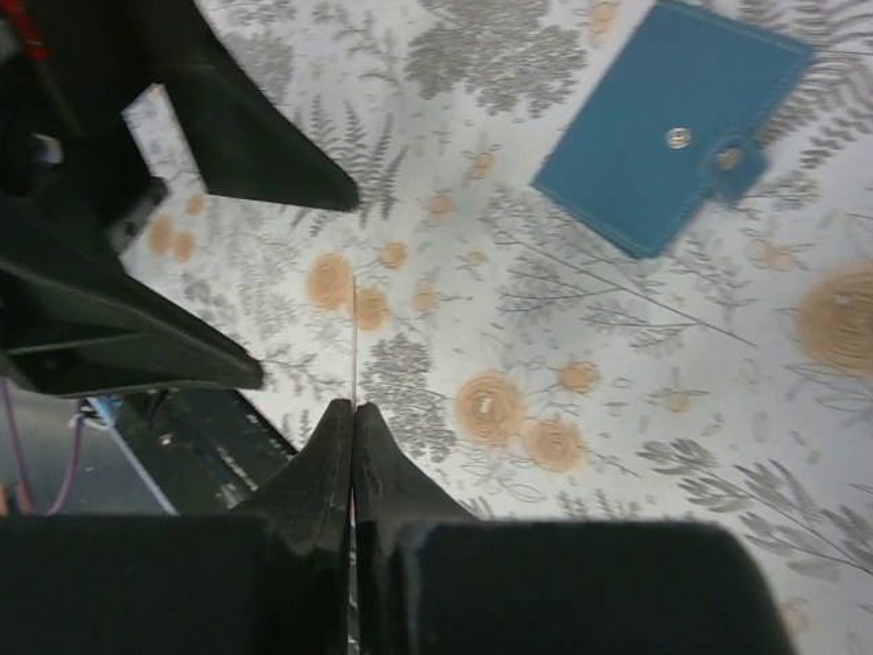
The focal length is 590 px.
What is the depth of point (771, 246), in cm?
25.9
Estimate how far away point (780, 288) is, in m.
0.256
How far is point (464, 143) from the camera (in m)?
0.355
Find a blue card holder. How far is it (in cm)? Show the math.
Position in the image: (656, 150)
Endpoints: (607, 73), (758, 177)
Span in pixels = √((758 - 607)² + (177 - 73)²) = 183 px
True span ≈ 8.7 cm
Depth = focal length · true span / span in pixels = 590 · 8.7 / 183 = 28.0 cm
